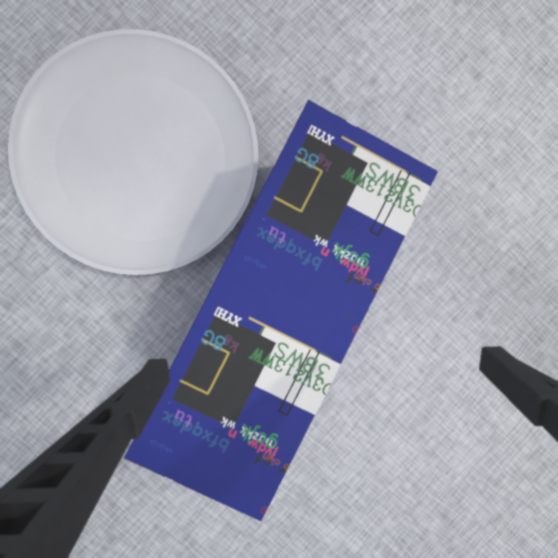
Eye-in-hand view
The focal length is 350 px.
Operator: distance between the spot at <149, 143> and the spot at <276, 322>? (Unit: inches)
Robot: 7.7 inches
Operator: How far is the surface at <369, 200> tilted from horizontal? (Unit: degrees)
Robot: 0 deg
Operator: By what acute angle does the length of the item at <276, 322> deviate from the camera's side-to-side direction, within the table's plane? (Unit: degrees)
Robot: 63 deg
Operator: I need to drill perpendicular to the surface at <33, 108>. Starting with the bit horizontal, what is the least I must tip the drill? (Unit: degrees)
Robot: 59 deg
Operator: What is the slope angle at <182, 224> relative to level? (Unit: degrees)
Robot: 1 deg
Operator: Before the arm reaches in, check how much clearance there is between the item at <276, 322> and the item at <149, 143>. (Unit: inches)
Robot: 0.5 inches
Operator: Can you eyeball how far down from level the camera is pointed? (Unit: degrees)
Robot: 86 deg
